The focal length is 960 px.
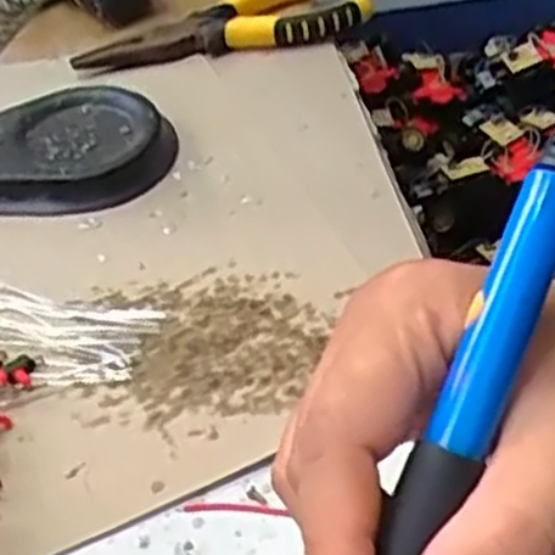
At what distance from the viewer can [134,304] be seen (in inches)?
15.53

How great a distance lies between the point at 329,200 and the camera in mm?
434

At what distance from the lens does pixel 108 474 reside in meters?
0.334

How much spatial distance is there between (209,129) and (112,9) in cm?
12.0

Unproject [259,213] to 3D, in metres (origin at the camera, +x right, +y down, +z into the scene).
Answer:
(-0.008, -0.028, 0.430)

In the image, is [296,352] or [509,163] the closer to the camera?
[296,352]

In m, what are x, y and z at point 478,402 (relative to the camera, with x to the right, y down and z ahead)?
(0.042, 0.026, 0.198)

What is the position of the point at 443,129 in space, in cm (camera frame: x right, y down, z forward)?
(18.7, -16.6, 106.9)

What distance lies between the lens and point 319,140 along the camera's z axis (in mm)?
458

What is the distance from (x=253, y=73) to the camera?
1.666ft

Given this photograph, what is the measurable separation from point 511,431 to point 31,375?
0.222m

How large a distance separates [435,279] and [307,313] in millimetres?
173

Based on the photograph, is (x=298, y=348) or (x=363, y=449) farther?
(x=298, y=348)

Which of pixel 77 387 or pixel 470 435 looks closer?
pixel 470 435

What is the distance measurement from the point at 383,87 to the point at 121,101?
0.671 m

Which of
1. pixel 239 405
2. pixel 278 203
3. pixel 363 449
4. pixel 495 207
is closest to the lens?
pixel 363 449

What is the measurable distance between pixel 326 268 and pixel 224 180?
7.5 centimetres

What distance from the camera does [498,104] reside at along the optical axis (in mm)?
1067

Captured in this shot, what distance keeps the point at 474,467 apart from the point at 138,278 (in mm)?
235

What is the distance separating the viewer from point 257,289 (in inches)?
15.51

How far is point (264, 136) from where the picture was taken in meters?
0.464

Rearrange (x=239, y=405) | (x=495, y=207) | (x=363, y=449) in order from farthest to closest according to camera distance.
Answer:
(x=495, y=207)
(x=239, y=405)
(x=363, y=449)

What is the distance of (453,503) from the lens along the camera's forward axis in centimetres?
19.2
